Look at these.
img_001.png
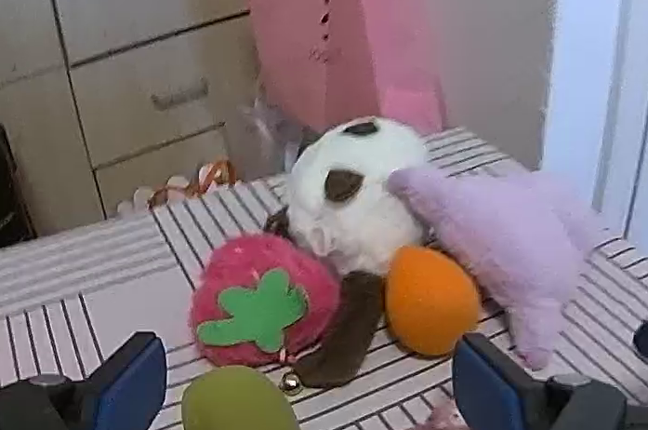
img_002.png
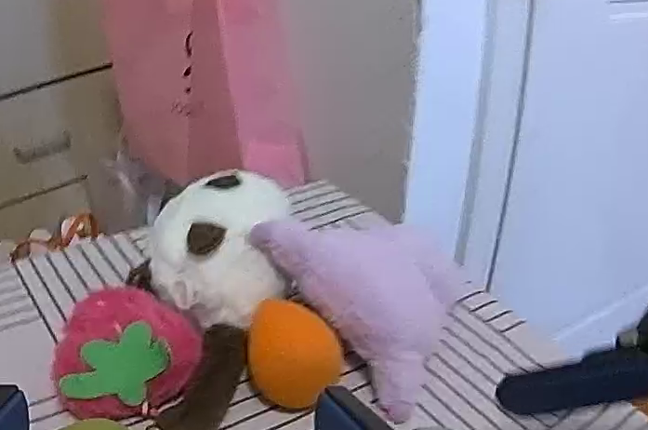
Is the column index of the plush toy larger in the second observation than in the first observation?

no

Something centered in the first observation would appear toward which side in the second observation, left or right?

left

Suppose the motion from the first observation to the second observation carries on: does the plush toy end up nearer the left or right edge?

left

